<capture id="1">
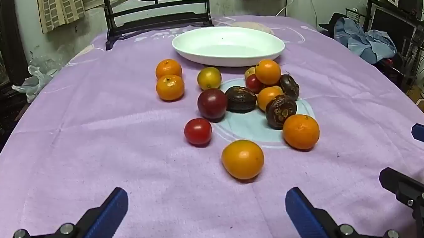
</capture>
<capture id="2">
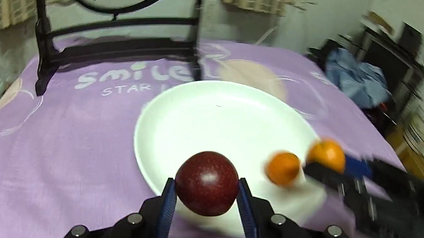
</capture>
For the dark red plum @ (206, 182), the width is 38 millimeters.
